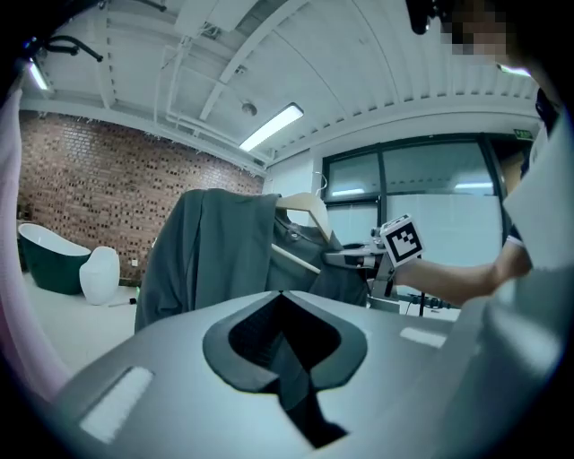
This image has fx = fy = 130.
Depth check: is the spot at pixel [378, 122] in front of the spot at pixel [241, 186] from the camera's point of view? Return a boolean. true
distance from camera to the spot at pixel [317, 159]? 2.16m
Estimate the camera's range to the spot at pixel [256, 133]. 1.61m
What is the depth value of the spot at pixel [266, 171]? 2.93m
